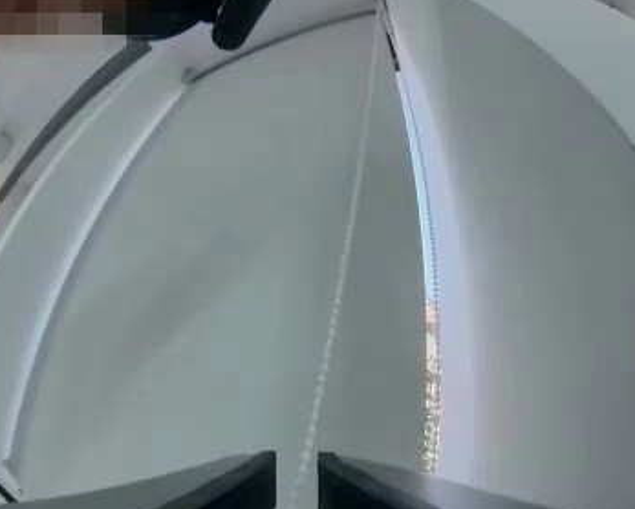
Relative to the camera, point (330, 251) sits at a depth of 29.4 cm.
Relative to the camera, point (103, 405) sits at a depth of 26.8 cm.
Relative to the camera, point (52, 235) sits at a depth of 50.5 cm.
Relative to the camera, point (392, 359) sits at a depth of 21.1 cm.
Relative to the camera, point (399, 242) sits at a depth of 27.6 cm.
Relative to the camera, point (68, 489) sits at a depth of 20.2 cm.
From the look of it, point (161, 378) is 26.5 cm from the camera.
